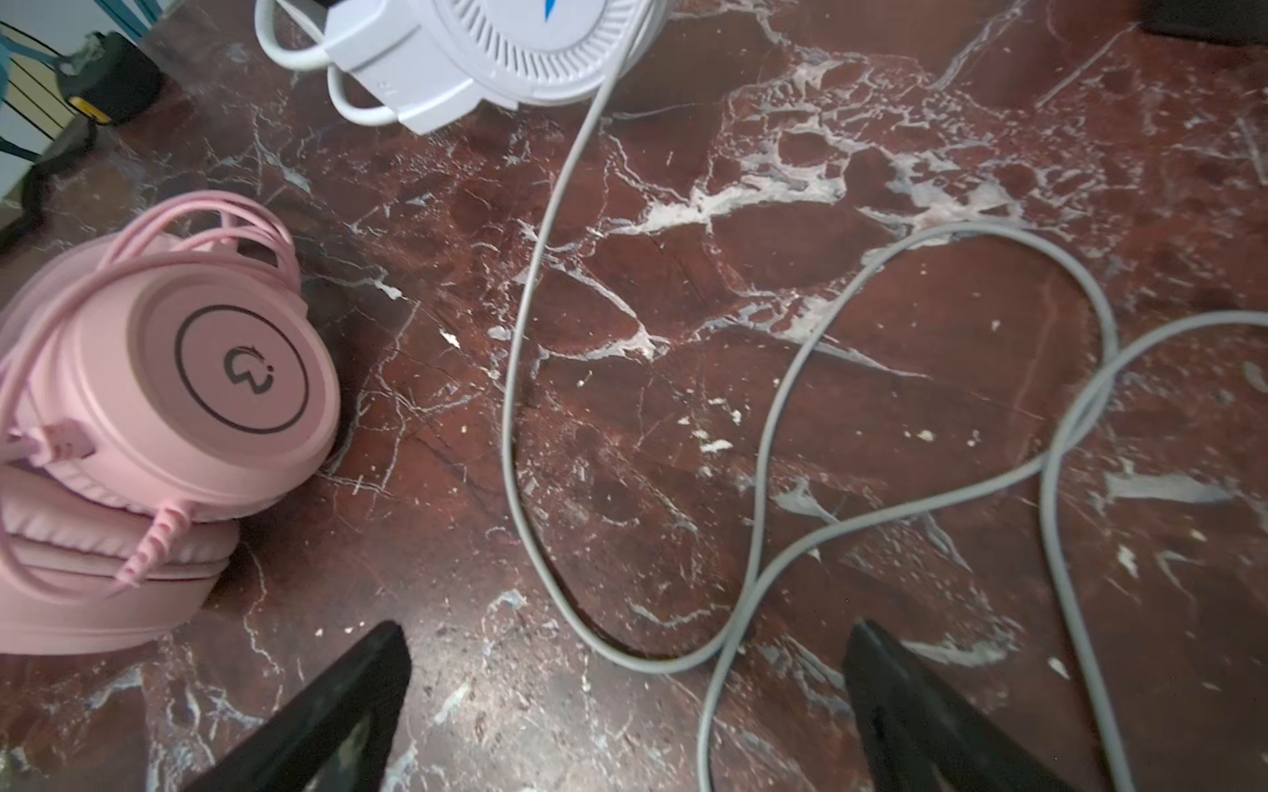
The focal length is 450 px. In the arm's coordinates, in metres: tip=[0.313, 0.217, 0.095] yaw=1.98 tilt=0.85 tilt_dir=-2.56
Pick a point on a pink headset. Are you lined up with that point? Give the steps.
Pink headset: at (169, 389)
Spot straight below the gripper: (660, 610)
Gap right in the image ~ -0.159 m
Gap up in the image ~ 0.069 m
Image right, in the arm's axes = (cos(yaw), sin(yaw)) = (cos(1.98), sin(1.98)) = (-0.398, 0.917)
Image up, in the arm's axes = (-sin(yaw), cos(yaw)) = (-0.917, -0.398)
Move = gap right * image right + gap up * image up = -0.159 * (-0.398, 0.917) + 0.069 * (-0.917, -0.398) = (0.000, -0.173) m
New position = tip + move = (0.313, 0.217) + (0.000, -0.173) = (0.313, 0.044) m
Distance to move = sqrt(0.000**2 + (-0.173)**2) = 0.173 m
Lined up (within 0.02 m)? 0.173 >= 0.02, so no
